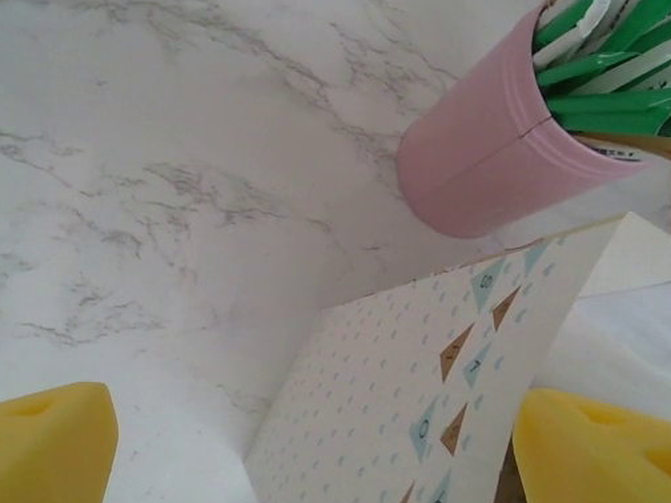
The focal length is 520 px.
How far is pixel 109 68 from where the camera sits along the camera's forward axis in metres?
0.346

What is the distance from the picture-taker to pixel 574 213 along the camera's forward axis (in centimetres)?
44.0

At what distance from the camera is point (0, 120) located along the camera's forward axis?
0.319 meters

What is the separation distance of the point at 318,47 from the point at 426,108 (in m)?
0.097

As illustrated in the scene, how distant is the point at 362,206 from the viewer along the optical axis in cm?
38.3

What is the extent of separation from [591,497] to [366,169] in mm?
332

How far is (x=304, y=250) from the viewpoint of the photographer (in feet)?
1.193

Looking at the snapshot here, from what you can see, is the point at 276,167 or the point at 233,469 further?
the point at 276,167

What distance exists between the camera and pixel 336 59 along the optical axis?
0.401 meters

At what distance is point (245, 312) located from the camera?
1.125ft

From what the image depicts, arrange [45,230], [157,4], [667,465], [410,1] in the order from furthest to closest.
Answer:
[410,1]
[157,4]
[45,230]
[667,465]

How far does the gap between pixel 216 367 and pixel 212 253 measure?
0.075 m

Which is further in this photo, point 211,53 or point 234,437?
point 211,53

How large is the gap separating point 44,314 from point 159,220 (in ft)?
0.296

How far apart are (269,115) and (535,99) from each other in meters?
0.191

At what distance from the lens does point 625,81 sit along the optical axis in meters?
0.228

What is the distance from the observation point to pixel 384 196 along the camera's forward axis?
390mm

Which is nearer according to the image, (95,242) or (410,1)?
(95,242)

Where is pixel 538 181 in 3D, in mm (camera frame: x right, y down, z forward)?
(111, -38, 290)

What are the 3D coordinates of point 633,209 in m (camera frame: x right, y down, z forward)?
(0.258, -0.036, 0.460)

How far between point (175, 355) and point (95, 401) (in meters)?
0.249

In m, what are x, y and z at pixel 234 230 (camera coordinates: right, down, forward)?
(-0.069, -0.014, 0.351)

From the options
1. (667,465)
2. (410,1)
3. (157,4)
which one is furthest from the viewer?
(410,1)
